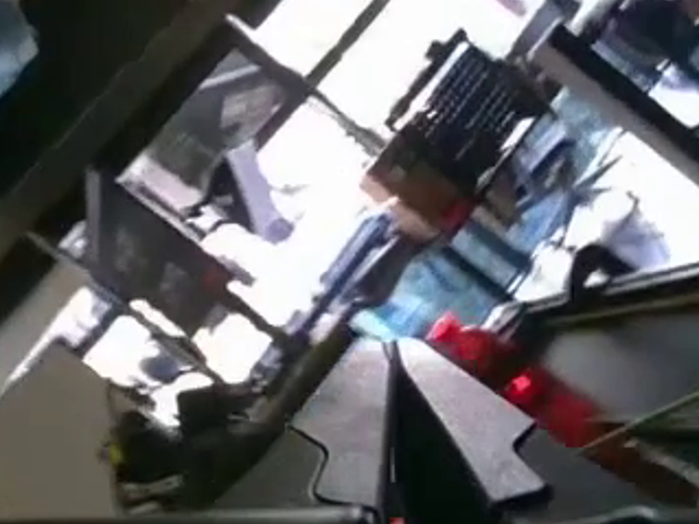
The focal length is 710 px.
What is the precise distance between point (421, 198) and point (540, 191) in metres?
1.379

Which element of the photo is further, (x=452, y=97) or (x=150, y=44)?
(x=150, y=44)

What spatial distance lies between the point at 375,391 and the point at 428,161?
8.562ft

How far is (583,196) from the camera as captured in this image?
386.7cm

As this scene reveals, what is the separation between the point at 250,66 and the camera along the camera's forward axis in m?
4.008

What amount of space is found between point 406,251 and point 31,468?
6.251ft

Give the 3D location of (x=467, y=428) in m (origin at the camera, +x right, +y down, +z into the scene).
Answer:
(0.012, 0.017, 0.075)

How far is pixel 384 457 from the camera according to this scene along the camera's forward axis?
6.9 centimetres

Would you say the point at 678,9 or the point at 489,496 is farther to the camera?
the point at 678,9

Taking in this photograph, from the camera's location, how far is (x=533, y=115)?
8.872 ft

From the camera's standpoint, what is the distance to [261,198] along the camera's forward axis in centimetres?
377.6

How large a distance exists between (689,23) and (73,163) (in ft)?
11.550

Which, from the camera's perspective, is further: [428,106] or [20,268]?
[20,268]

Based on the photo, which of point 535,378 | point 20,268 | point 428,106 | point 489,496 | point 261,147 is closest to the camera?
point 489,496

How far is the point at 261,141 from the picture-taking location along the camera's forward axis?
3935 millimetres

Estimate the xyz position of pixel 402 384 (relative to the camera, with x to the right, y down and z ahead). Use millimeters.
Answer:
(6, 15, 89)

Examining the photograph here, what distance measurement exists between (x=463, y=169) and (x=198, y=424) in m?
2.142

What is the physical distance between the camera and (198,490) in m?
0.582

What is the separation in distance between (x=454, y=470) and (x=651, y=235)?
128.18 inches

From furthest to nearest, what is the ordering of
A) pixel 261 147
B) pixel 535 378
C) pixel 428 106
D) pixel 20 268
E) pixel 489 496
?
pixel 261 147 > pixel 20 268 > pixel 428 106 > pixel 535 378 > pixel 489 496

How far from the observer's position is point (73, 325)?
11.321 feet

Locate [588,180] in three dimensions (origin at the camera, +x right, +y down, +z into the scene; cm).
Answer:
(128.4, -43.8, 384.6)

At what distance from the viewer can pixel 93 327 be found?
3.466 meters
